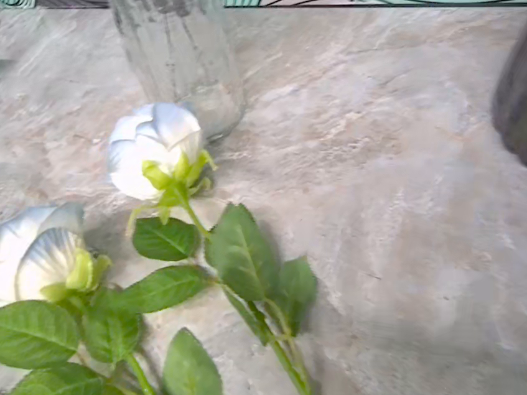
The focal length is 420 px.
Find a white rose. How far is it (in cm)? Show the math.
Position in the image: (155, 134)
Edges: (113, 182), (190, 112)
Size in the image = sqrt((190 - 113)^2 + (182 - 112)^2) = 104 px
Real size: about 6.9 cm
Distance from the camera = focal length * real size / size in the image = 420 * 6.9 / 104 = 27.9 cm
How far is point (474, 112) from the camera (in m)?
0.288
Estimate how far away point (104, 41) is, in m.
0.471
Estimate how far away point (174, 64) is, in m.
0.299
